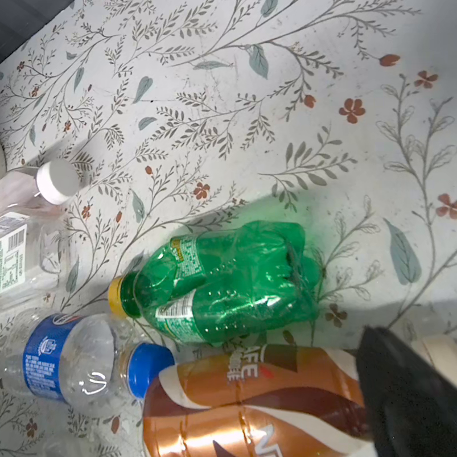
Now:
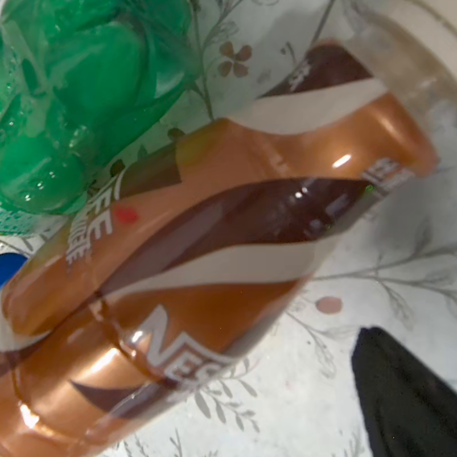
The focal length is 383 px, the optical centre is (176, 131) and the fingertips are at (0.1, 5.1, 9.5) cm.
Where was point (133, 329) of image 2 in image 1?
[254, 428]
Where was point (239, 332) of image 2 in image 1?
out of view
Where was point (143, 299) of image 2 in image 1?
[264, 416]
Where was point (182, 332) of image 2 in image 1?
[276, 444]
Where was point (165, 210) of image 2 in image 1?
[286, 381]
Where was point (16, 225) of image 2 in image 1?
[186, 337]
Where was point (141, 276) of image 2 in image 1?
[266, 405]
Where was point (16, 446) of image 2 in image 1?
out of view
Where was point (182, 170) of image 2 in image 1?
[298, 366]
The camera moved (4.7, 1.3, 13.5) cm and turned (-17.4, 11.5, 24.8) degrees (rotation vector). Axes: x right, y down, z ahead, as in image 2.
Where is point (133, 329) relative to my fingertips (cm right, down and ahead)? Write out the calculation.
In image 1: (254, 428)
Lens distortion: small, but non-square pixels can throw off triangulation
Estimated depth ≈ 8.5 cm
Right of the camera ≈ -1.0 cm
Down from the camera ≈ 4.1 cm
Offset = (right, down, depth) - fingertips = (-1.0, 4.1, 8.5) - (0.1, 5.1, 9.5) = (-1.1, -1.0, -1.0) cm
Would the fingertips close on that exact spot? maybe
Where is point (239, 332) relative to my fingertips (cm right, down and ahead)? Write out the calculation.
In image 1: out of view, so can't triangulate
Estimated depth ≈ 8.5 cm
Right of the camera ≈ 1.4 cm
Down from the camera ≈ 4.2 cm
Offset = (right, down, depth) - fingertips = (1.4, 4.2, 8.5) - (0.1, 5.1, 9.5) = (1.3, -0.9, -1.0) cm
Would the fingertips close on that exact spot? maybe
